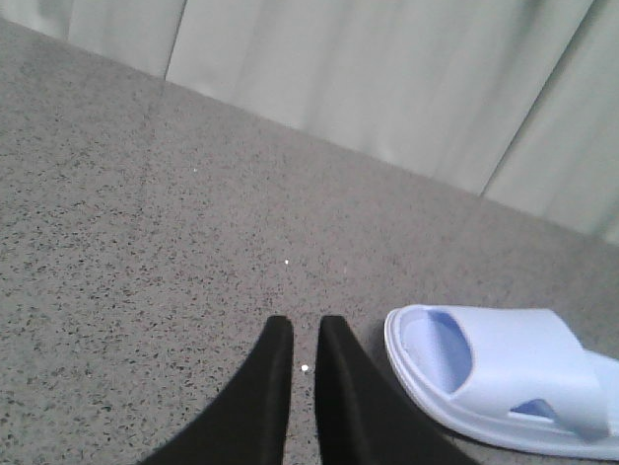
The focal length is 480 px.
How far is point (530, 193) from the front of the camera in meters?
0.657

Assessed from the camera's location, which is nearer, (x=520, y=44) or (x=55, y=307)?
(x=55, y=307)

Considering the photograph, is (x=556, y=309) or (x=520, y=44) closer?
(x=556, y=309)

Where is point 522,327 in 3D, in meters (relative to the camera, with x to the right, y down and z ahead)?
(0.142, 0.063, 0.330)

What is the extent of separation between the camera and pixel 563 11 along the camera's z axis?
0.536m

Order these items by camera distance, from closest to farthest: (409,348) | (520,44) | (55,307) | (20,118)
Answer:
(55,307)
(409,348)
(20,118)
(520,44)

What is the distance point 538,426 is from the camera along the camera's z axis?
0.968ft

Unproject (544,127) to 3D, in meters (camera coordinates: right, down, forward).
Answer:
(0.292, -0.130, 0.605)

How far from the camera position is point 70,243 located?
1.028ft

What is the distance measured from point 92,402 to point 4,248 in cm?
11.9

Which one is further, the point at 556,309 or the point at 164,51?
the point at 164,51

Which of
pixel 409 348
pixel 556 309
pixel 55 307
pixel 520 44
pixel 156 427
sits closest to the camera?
pixel 156 427

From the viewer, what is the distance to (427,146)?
62.7 cm

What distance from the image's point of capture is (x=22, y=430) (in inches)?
8.49

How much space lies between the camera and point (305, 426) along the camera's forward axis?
269 millimetres

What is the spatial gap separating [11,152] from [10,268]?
0.421 ft

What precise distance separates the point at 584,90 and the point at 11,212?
0.604 metres

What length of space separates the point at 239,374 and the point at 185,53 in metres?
0.558

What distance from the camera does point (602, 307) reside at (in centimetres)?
52.0

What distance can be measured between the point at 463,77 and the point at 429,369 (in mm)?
402

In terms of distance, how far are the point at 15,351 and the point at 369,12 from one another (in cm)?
48.0

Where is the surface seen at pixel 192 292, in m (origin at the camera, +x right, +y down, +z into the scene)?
(-0.076, 0.039, 0.317)

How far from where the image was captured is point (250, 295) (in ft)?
1.099
